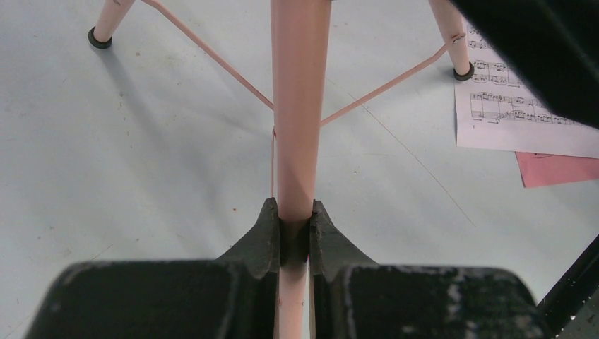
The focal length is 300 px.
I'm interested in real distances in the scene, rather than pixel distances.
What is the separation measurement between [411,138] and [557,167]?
0.165 m

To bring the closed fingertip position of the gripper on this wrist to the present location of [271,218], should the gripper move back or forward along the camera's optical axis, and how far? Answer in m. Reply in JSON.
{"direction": "back", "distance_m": 0.035}

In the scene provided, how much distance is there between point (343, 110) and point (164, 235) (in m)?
0.215

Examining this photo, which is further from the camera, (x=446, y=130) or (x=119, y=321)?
(x=446, y=130)

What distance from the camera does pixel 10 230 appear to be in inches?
10.70

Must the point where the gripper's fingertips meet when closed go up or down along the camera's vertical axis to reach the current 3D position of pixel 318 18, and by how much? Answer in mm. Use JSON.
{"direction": "up", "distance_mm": 55}

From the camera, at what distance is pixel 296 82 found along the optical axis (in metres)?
0.081

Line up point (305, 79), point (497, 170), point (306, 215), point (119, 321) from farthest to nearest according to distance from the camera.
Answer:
1. point (497, 170)
2. point (306, 215)
3. point (305, 79)
4. point (119, 321)

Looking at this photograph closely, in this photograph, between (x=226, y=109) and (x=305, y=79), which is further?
(x=226, y=109)

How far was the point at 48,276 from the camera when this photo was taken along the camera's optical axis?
26.7 centimetres

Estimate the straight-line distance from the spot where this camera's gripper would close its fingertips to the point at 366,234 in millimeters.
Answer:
167

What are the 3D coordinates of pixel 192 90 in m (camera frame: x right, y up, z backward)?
(-0.112, 0.082, -0.312)

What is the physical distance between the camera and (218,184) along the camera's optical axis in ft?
0.969

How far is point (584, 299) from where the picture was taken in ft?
0.984

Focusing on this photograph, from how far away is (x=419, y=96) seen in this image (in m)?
0.330

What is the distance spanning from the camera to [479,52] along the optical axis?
0.345 meters

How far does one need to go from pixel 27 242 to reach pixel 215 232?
16.6cm

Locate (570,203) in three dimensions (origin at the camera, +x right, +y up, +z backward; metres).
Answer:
(0.286, -0.036, -0.320)

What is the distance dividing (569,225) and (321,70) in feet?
1.217

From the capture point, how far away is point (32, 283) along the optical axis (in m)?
0.265

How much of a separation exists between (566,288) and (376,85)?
0.924ft

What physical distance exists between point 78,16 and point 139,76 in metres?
0.097

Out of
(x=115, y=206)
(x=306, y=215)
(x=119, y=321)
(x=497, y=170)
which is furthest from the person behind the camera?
(x=497, y=170)

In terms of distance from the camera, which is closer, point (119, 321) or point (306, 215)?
point (119, 321)

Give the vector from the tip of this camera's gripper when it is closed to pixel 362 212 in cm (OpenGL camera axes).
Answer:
(6.1, -2.3, -15.1)

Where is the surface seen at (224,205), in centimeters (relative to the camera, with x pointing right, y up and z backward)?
(-7.4, -3.5, -29.2)

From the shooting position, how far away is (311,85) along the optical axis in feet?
0.272
